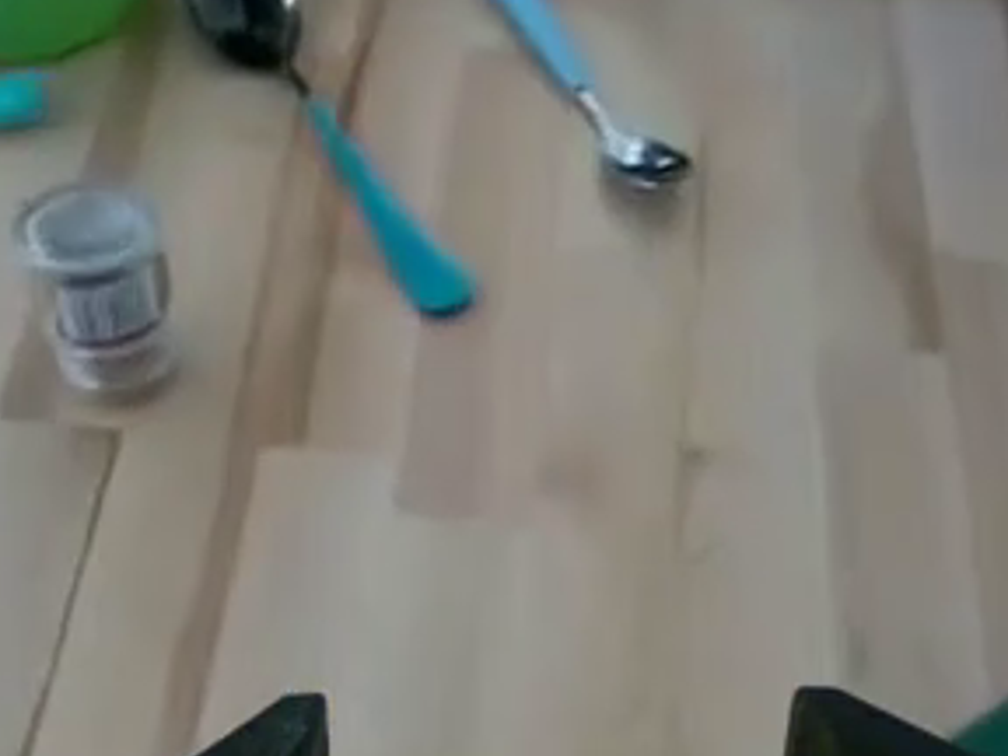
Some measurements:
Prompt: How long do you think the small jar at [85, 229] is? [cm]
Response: 6.7 cm

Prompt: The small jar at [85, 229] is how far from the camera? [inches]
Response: 12.7 in

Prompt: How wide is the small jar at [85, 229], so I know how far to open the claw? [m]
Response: 0.035 m

